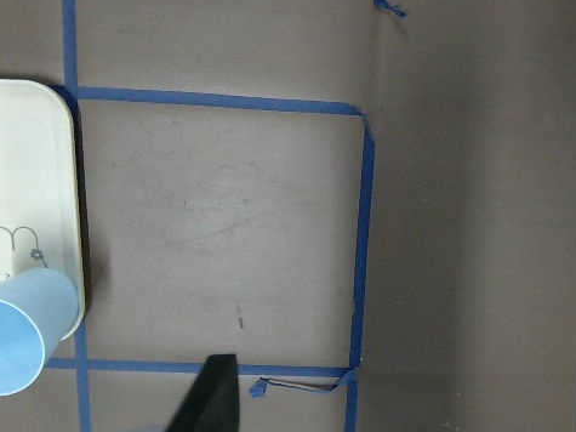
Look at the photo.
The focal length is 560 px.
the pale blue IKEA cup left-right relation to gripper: left
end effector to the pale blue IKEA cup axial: 23 centimetres
